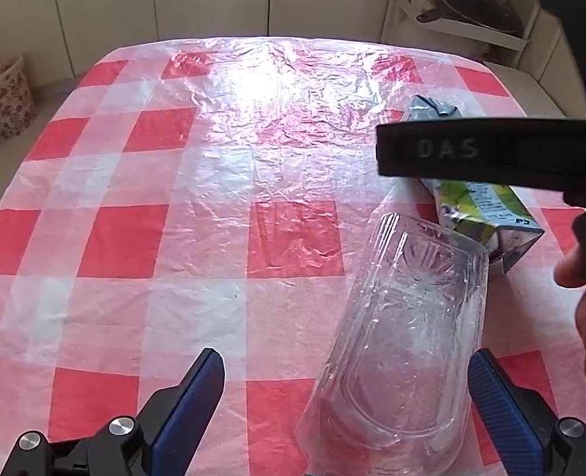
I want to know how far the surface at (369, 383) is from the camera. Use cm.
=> It's roughly 11.1 cm from the lens.
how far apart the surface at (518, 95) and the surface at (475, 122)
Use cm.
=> Looks like 82.6 cm.
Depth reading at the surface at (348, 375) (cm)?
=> That's 11.4 cm.
